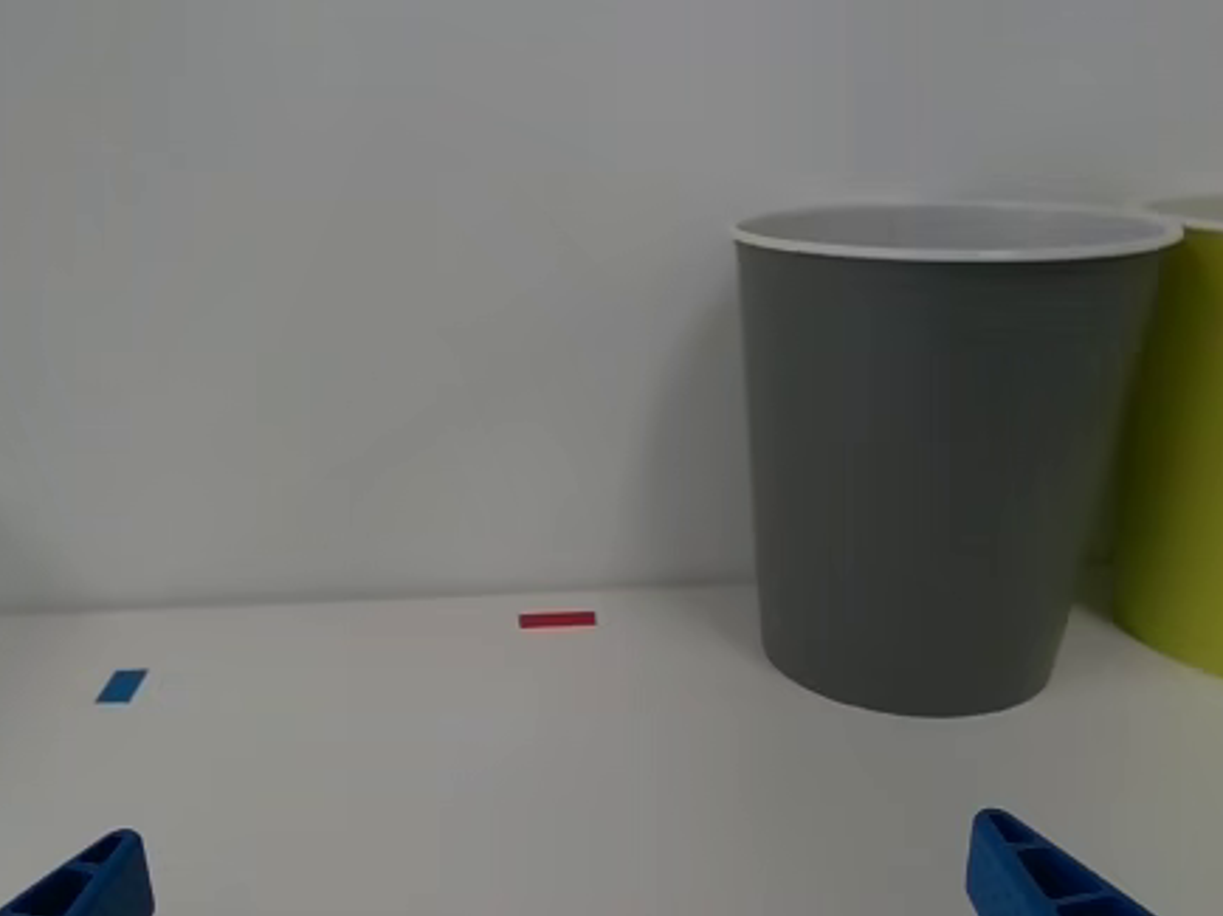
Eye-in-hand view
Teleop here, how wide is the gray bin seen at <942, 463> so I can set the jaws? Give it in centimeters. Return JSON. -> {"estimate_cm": 16.5}
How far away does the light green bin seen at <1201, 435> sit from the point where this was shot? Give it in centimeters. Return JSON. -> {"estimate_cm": 53.8}
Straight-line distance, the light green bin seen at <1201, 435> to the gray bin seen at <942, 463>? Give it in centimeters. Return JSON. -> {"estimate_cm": 16.2}
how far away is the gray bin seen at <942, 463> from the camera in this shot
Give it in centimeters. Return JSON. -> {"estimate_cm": 47.7}
